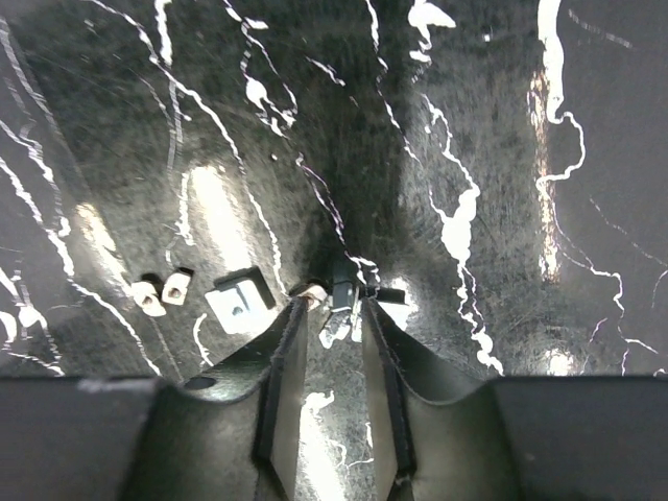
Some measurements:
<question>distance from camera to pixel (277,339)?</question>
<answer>Somewhere near 10.3 cm.</answer>
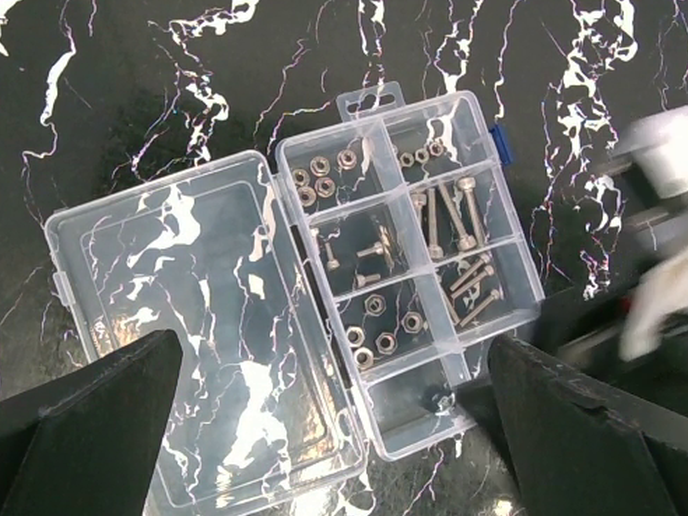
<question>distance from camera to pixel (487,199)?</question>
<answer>Somewhere near 36.6 cm.</answer>
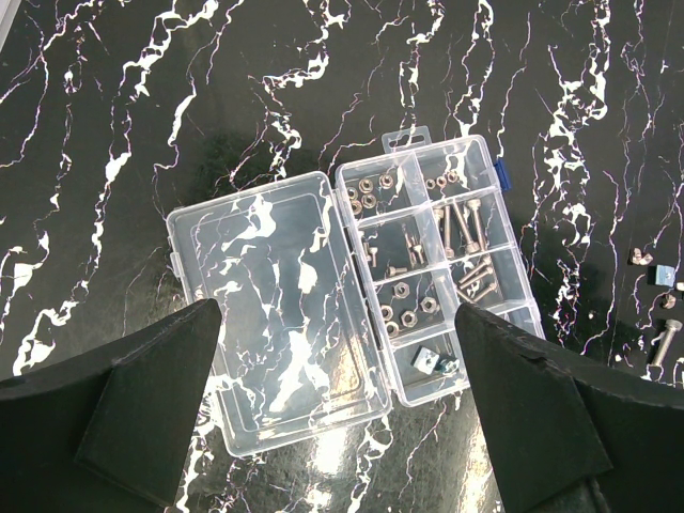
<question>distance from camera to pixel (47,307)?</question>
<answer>Somewhere near 32.2 cm.</answer>
